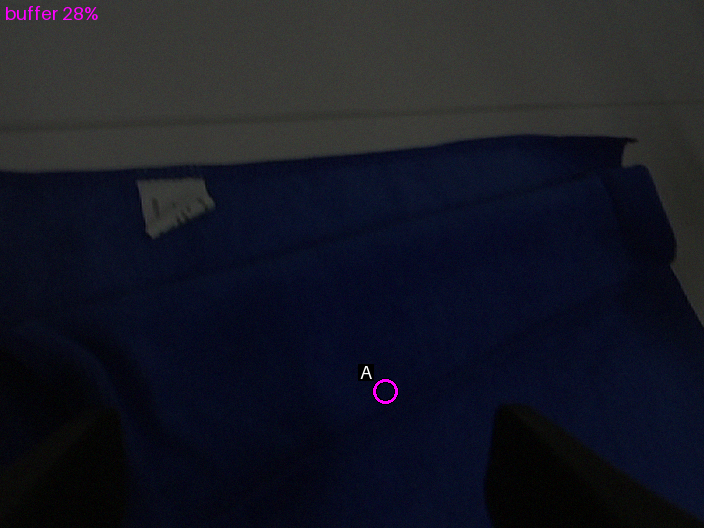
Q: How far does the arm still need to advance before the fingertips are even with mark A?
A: About 10.9 centimeters.
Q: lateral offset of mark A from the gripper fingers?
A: Right: 3.2 centimeters.
